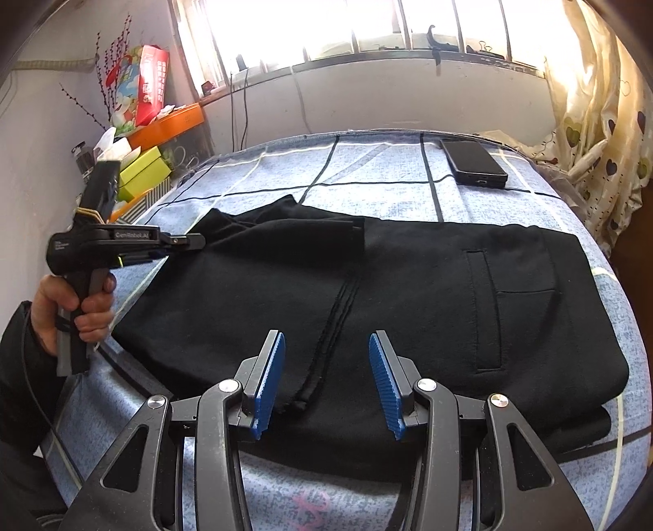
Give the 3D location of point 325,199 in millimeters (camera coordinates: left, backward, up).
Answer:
(-1, -298, 92)

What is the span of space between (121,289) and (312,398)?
1.013 feet

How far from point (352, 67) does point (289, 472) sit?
743mm

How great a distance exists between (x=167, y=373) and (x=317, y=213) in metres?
0.202

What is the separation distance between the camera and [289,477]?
99 mm

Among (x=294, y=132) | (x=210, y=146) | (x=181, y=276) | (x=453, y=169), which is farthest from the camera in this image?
(x=210, y=146)

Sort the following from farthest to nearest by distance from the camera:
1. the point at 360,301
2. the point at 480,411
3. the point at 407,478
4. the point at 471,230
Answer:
the point at 471,230 > the point at 360,301 > the point at 407,478 > the point at 480,411

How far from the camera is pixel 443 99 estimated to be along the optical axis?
0.469m

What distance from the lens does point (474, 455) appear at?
5.7cm

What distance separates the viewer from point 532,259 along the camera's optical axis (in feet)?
0.467

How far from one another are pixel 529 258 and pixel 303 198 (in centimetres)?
26.0

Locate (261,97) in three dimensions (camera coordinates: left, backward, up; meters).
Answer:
(0.186, -0.596, 0.523)

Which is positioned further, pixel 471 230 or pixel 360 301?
pixel 471 230

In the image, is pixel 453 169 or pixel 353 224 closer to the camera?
pixel 353 224

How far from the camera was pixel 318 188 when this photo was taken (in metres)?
0.323

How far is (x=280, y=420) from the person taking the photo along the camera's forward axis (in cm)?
11.7

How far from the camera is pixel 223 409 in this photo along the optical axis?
0.213ft

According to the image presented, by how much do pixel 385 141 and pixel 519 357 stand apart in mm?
423

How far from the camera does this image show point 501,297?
0.432ft

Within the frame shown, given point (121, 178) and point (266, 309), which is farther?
point (121, 178)

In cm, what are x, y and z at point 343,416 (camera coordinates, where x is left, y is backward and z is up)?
(-1.0, -11.2, -7.1)

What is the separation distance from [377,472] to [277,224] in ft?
0.666

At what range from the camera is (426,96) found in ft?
1.574
